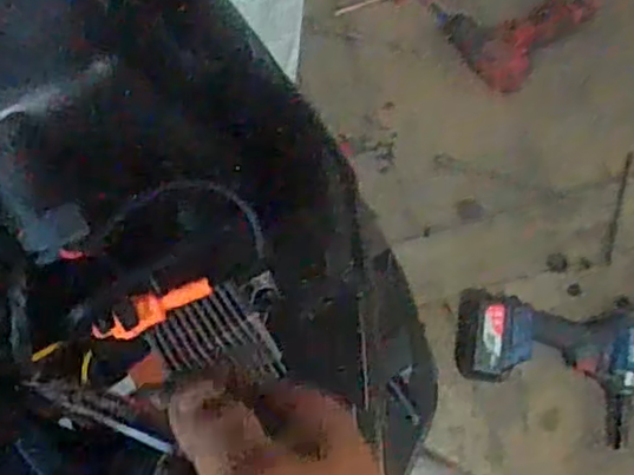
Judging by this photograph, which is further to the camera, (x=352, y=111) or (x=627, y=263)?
(x=352, y=111)

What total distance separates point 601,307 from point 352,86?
48.5 centimetres

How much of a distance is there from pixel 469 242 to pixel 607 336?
227 mm

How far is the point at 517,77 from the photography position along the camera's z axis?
116.3 cm

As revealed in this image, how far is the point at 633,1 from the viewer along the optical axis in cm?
114.2

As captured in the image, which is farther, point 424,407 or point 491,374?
point 491,374

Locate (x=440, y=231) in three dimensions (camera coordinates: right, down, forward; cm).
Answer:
(18.1, -0.9, 116.8)

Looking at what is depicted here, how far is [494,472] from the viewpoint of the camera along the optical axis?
1.06 metres

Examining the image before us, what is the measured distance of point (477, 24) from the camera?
1157 mm

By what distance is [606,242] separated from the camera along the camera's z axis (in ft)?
3.69

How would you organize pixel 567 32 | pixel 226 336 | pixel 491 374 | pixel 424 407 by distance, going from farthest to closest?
pixel 567 32
pixel 491 374
pixel 424 407
pixel 226 336

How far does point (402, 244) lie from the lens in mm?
1192

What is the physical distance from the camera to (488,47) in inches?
45.85

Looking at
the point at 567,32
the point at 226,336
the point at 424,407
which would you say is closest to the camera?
the point at 226,336

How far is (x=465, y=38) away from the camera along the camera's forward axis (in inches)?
45.66

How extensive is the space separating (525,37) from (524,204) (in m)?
0.24

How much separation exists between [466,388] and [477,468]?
0.11 m

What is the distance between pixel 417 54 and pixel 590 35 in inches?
9.83

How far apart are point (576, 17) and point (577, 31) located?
0.02 metres

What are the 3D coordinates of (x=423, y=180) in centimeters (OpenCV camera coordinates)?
(15.6, -8.3, 118.2)

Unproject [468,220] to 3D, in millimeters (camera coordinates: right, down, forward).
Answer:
(217, -24, 1151)

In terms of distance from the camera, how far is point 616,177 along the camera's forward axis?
1.13 meters

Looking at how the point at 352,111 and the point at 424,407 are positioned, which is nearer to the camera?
the point at 424,407
